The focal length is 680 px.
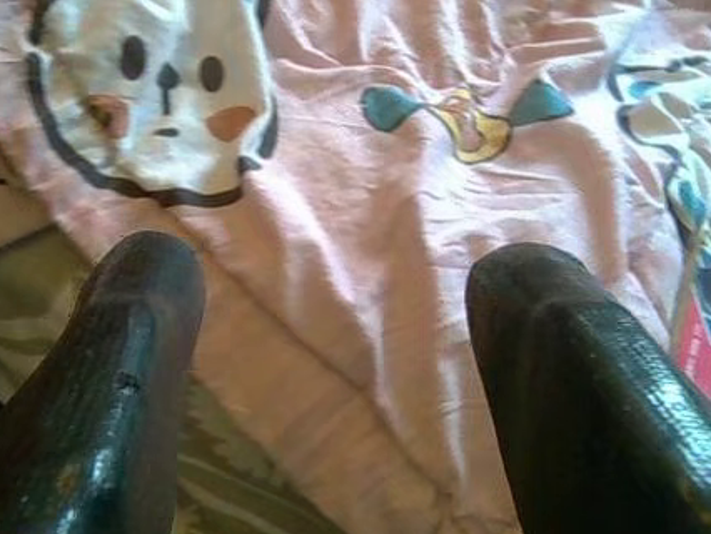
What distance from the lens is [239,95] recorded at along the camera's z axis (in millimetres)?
410

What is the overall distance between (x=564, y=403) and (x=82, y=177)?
1.123ft

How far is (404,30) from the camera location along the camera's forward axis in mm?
496

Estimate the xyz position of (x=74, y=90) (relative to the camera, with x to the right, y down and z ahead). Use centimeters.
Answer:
(-16.0, -10.0, 36.1)

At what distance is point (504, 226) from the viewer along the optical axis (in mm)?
375

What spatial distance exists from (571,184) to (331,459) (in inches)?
8.25

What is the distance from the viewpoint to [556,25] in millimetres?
519

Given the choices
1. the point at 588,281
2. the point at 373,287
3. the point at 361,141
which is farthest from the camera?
the point at 361,141

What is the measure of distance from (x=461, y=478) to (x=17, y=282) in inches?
10.85

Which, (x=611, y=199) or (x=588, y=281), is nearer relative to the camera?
(x=588, y=281)

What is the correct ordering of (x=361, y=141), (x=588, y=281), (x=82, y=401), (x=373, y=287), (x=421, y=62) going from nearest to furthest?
(x=82, y=401) < (x=588, y=281) < (x=373, y=287) < (x=361, y=141) < (x=421, y=62)

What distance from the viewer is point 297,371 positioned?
1.117 ft

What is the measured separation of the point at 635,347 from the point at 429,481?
0.887ft

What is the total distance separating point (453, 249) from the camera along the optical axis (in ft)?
1.18

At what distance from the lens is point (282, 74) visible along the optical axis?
43.8 cm

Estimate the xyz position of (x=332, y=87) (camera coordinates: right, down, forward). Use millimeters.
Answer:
(-16, -120, 444)

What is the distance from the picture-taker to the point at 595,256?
37.1 cm

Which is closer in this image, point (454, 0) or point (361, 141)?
point (361, 141)

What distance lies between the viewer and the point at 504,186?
401 mm

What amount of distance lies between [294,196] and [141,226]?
8.8cm

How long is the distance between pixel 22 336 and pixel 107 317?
1.267 ft

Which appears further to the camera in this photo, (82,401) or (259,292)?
(259,292)

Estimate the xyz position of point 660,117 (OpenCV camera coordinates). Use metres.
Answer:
(0.209, -0.104, 0.480)
